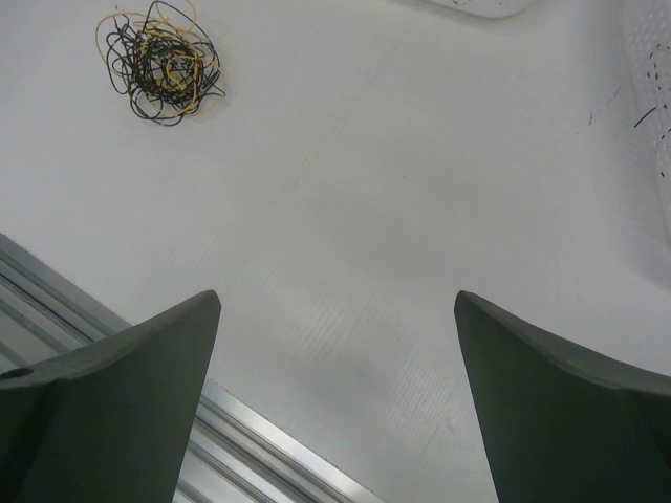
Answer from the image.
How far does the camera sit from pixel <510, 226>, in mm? I'd estimate 386mm.
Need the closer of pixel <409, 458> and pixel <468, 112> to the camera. pixel <409, 458>
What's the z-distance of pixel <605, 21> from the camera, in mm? Roughly 432mm from the viewpoint.
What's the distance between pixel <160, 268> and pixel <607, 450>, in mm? They're about 388mm apart.
